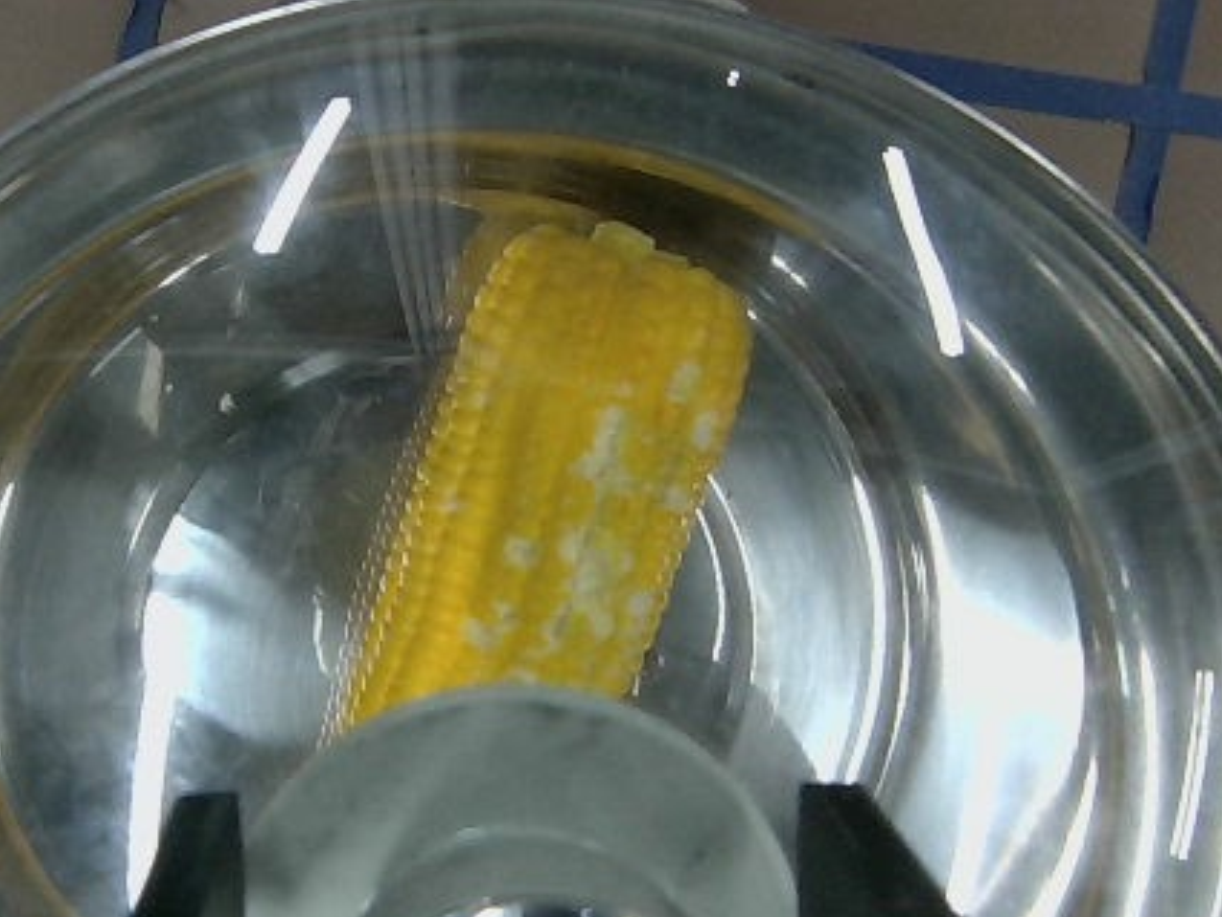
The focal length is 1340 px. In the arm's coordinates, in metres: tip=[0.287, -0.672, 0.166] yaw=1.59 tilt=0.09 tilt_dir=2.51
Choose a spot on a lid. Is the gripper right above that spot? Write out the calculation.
Lid: pixel (12, 582)
Going straight down, the gripper lands at: (515, 846)
Gap right in the picture ≈ -0.086 m
Gap up in the picture ≈ 0.013 m
Picture right, in the arm's axes = (cos(yaw), sin(yaw)) = (cos(1.59), sin(1.59)) = (-0.019, 1.000)
Picture up, in the arm's axes = (-sin(yaw), cos(yaw)) = (-1.000, -0.019)
Move = gap right × picture right + gap up × picture up = -0.086 × (-0.019, 1.000) + 0.013 × (-1.000, -0.019) = (-0.011, -0.086) m
New position = tip + move = (0.287, -0.672) + (-0.011, -0.086) = (0.276, -0.758) m
Length of the move = √((-0.011)² + (-0.086)²) = 0.087 m
Lined up (within 0.02 m)? 0.087 ≥ 0.02, so no
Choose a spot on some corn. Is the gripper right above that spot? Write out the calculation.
Corn: pixel (573, 438)
Going straight down, the gripper lands at: (515, 846)
Gap right in the picture ≈ 0.019 m
Gap up in the picture ≈ 0.042 m
Picture right, in the arm's axes = (cos(yaw), sin(yaw)) = (cos(1.59), sin(1.59)) = (-0.019, 1.000)
Picture up, in the arm's axes = (-sin(yaw), cos(yaw)) = (-1.000, -0.019)
Move = gap right × picture right + gap up × picture up = 0.019 × (-0.019, 1.000) + 0.042 × (-1.000, -0.019) = (-0.042, 0.018) m
New position = tip + move = (0.287, -0.672) + (-0.042, 0.018) = (0.245, -0.654) m
Length of the move = √((-0.042)² + 0.018²) = 0.046 m
Lined up (within 0.02 m)? 0.046 ≥ 0.02, so no
